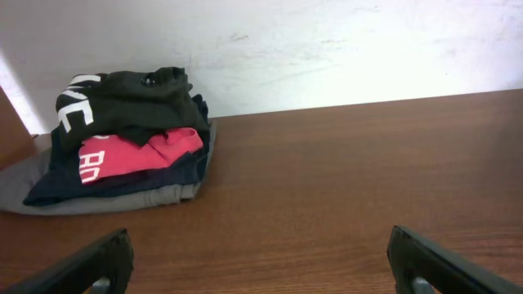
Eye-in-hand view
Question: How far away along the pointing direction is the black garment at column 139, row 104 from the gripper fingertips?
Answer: 0.299 m

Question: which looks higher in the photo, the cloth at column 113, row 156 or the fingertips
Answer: the cloth at column 113, row 156

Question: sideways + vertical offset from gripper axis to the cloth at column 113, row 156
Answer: left: 0.203 m, down: 0.096 m

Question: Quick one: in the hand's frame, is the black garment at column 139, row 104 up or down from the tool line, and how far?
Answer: down: 0.040 m

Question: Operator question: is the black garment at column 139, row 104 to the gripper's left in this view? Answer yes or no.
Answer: yes

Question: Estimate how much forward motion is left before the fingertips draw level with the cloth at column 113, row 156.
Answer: 0.246 m

